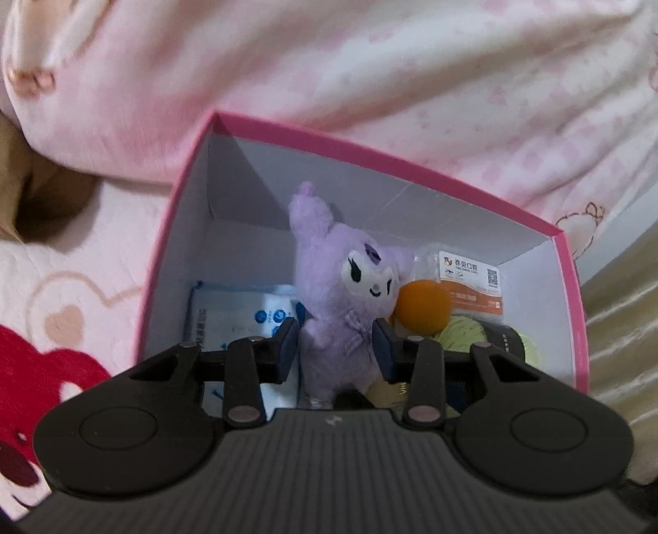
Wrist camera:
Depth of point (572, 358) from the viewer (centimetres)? 18.4
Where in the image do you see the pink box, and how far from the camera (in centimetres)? (369, 152), 15.9 cm
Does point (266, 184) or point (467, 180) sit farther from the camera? point (467, 180)
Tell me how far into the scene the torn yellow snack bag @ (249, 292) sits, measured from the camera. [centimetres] not visible
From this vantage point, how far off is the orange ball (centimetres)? 20.4
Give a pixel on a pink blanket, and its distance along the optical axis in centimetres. (369, 62), 14.4 cm
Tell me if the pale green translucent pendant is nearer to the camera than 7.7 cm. not found
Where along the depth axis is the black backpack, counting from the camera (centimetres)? not in view
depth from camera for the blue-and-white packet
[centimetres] 18.0
